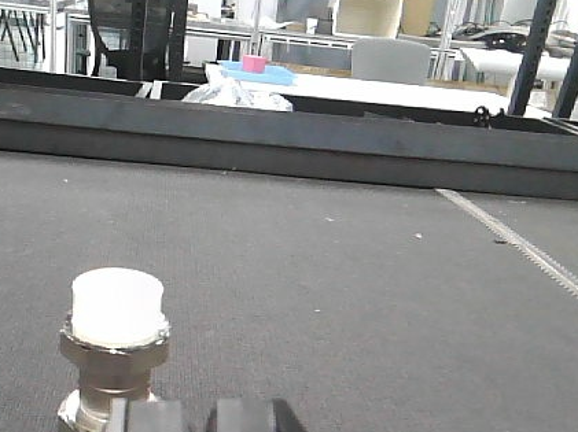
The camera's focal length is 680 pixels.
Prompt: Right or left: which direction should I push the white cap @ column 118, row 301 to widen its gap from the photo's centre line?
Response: left

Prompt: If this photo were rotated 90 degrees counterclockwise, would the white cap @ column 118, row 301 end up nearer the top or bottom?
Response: bottom

